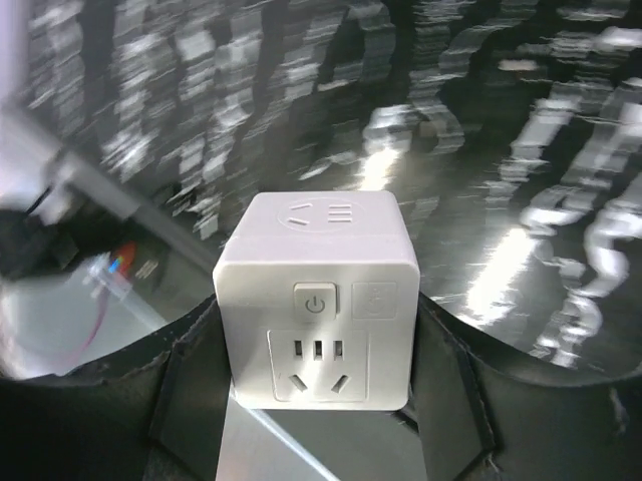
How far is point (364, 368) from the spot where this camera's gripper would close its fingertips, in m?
0.036

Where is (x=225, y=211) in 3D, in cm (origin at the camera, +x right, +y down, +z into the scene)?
(-10.1, -3.3, 39.7)

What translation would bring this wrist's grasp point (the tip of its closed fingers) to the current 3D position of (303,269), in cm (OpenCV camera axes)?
(-0.4, -1.3, -4.0)

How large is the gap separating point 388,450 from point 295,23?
38.8cm

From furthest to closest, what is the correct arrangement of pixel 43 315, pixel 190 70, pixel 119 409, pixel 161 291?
1. pixel 43 315
2. pixel 161 291
3. pixel 190 70
4. pixel 119 409

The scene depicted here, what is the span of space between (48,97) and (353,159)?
1.405 ft

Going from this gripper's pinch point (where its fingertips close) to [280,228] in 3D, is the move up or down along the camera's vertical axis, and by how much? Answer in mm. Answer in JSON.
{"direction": "up", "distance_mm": 25}

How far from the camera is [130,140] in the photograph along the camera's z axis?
0.437 meters

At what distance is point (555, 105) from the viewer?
24.1cm

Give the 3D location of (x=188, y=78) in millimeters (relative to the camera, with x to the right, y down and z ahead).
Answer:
(-131, -160, 375)

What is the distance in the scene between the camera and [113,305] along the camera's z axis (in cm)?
54.6

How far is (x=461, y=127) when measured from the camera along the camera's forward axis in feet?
0.885

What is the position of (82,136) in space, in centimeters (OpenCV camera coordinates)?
(-29.8, -13.3, 47.8)

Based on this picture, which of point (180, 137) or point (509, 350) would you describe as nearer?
point (509, 350)

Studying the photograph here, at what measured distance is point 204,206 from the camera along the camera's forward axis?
1.345 feet

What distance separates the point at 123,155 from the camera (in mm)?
450

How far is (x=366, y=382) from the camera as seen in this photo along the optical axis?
0.125 m

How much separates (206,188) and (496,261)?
11.07 inches

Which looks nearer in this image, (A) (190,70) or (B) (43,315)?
(A) (190,70)

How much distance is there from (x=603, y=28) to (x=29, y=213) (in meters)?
0.537

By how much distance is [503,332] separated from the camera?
29.4 centimetres

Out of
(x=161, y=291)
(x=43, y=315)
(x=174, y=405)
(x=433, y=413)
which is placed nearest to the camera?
(x=174, y=405)

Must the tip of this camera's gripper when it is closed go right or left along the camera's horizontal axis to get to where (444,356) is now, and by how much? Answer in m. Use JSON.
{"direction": "right", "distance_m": 0.031}

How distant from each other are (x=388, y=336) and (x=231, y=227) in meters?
0.307

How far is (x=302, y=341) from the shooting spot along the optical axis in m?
0.120

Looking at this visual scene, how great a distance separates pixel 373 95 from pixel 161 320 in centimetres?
38.2

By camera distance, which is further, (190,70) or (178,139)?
(178,139)
